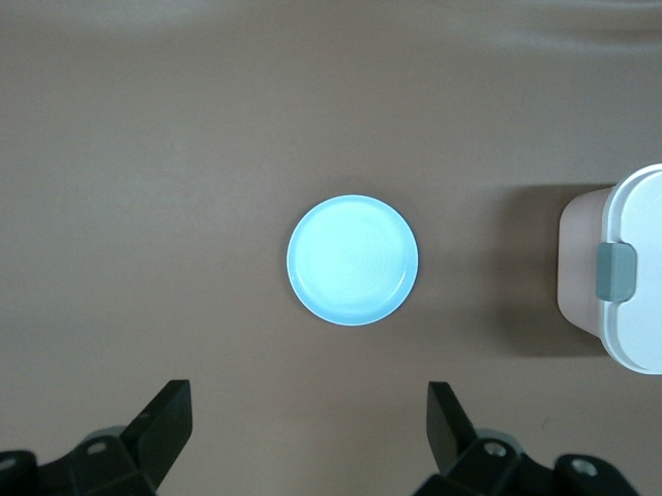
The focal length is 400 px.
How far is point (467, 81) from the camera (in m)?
0.573
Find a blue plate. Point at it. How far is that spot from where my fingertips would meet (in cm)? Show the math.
Where the fingertips would meet: at (309, 403), depth ~ 16.4 cm
Blue plate: at (353, 253), depth ~ 58.0 cm
Forward = object depth - fingertip depth = 58.0 - 16.4 = 41.6 cm
Right of the fingertips ~ 3.8 cm
Down from the fingertips ~ -6.0 cm
Straight-line distance = sqrt(forward**2 + right**2 + down**2) = sqrt(41.6**2 + 3.8**2 + (-6.0)**2) = 42.2 cm
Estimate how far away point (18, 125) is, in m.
0.564
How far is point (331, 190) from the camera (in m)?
0.580
